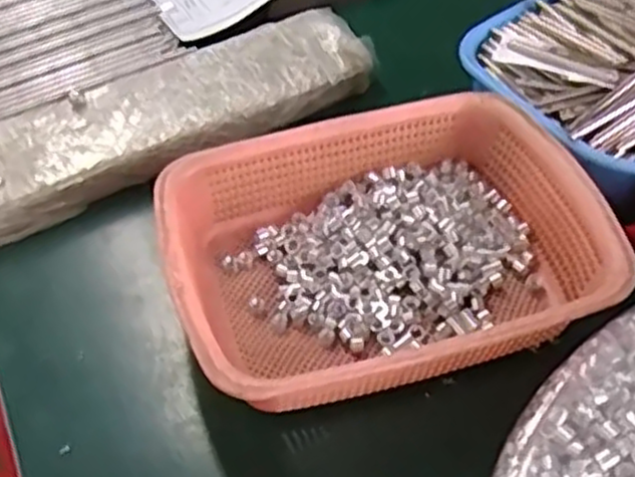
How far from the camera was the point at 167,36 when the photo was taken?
73.8 centimetres

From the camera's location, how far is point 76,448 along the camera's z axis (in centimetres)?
49.1

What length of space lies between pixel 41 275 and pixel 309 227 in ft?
0.708

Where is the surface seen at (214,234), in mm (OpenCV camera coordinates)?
(-84, -3, 603)

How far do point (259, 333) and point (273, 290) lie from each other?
37 mm

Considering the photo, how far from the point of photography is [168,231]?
1.704 feet

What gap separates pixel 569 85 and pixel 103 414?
0.433 m

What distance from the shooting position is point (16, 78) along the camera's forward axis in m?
0.676

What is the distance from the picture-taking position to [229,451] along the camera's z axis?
50.4cm

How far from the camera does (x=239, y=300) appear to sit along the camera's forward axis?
1.869 ft

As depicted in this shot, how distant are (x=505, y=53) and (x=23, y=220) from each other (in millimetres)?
414

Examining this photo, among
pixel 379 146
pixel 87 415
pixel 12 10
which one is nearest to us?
pixel 87 415

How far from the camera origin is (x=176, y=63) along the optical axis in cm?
71.2

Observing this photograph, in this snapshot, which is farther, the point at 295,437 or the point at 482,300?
the point at 482,300

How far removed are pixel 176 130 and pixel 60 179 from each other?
0.105 m

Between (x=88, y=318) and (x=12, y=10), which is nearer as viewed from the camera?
(x=88, y=318)

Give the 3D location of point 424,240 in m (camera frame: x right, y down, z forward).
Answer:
(0.078, 0.002, 0.579)

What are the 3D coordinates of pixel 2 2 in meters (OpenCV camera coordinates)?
(-0.301, -0.224, 0.711)

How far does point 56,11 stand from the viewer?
71.1 centimetres

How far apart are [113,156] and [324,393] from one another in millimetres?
276

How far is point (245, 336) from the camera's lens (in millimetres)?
551

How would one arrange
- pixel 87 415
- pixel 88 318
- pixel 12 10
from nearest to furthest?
1. pixel 87 415
2. pixel 88 318
3. pixel 12 10

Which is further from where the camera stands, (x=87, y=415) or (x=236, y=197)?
(x=236, y=197)
